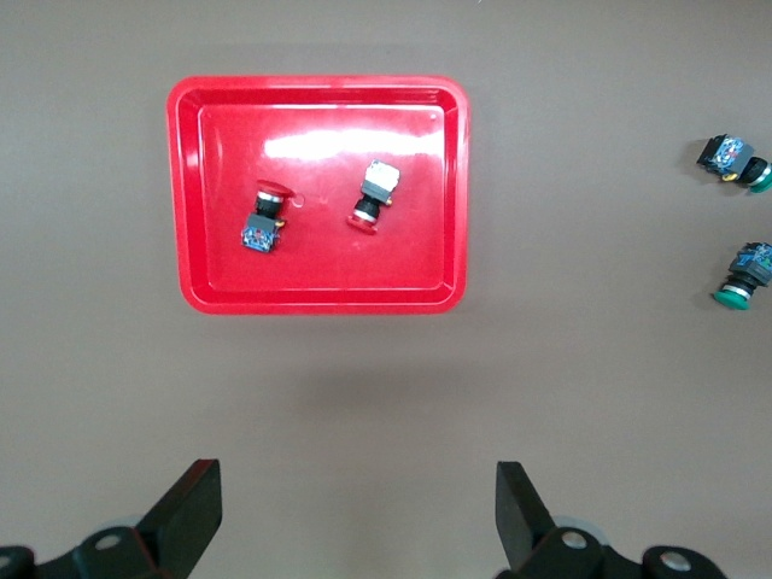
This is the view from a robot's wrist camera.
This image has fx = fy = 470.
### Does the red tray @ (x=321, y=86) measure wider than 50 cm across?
no

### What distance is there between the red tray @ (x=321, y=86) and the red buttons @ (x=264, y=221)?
approx. 15.9 cm

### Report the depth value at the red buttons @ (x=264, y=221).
approx. 52.4 cm

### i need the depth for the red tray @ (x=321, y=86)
approx. 50.1 cm

